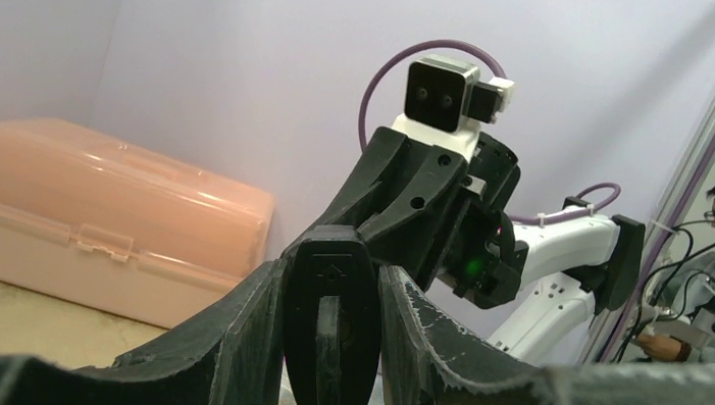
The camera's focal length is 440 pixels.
At what distance from the camera does pixel column 574, row 378 appear, in cm?
3.3 centimetres
Verify: pixel column 28, row 212 has smaller depth from the camera than pixel column 541, row 260.
no
What depth does the camera see pixel column 104, row 252 at, in cm?
59.8 centimetres
Is pixel column 362, row 212 nearer the camera than pixel column 23, row 268 is?
yes
Could you estimate how far pixel column 162, row 142 is from the camera, in cm?
83.4 centimetres
